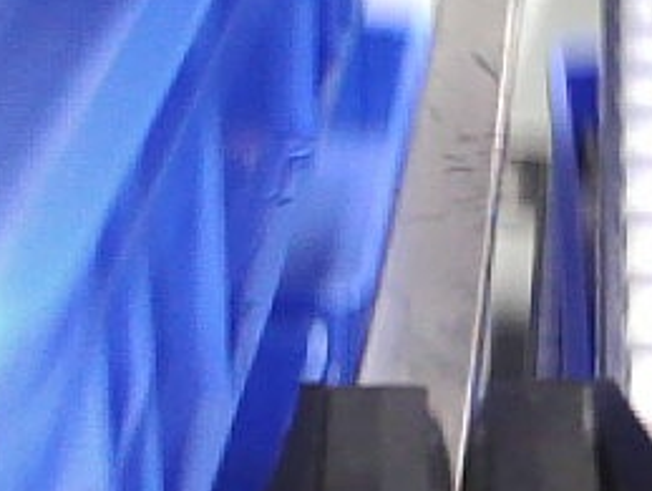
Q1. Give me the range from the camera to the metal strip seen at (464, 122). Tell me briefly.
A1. About 56.6 centimetres.

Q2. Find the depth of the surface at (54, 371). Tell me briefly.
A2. Maybe 20.8 centimetres.

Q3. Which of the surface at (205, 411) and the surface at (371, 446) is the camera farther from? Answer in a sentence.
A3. That would be the surface at (205, 411).

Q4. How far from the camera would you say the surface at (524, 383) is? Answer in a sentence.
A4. It's 11.1 centimetres away.

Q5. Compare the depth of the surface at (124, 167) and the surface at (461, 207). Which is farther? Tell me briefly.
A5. Looks like the surface at (461, 207).

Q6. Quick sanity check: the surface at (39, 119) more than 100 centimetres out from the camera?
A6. no

